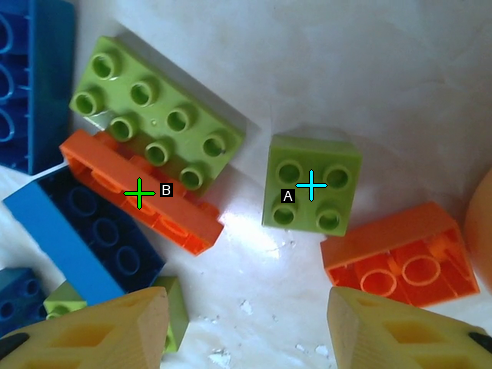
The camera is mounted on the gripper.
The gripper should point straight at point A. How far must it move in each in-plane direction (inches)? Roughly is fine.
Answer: right: 1, up: 1
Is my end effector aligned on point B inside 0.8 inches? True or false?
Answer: False.
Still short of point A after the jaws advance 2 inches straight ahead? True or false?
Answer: False.
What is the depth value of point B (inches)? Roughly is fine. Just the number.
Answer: 4
